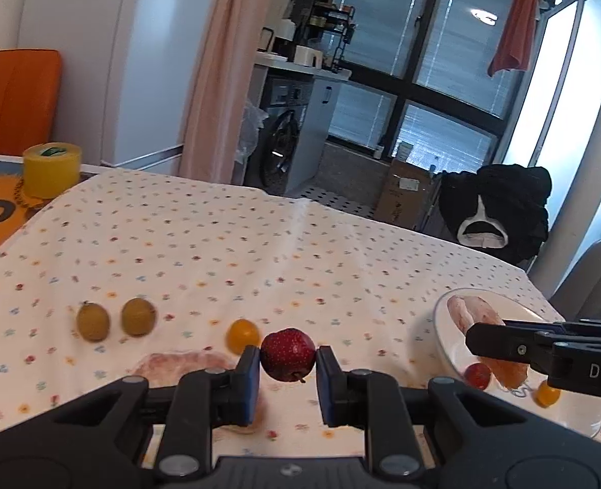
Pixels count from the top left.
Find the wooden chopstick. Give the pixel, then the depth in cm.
I can't answer that: there isn't a wooden chopstick in the photo.
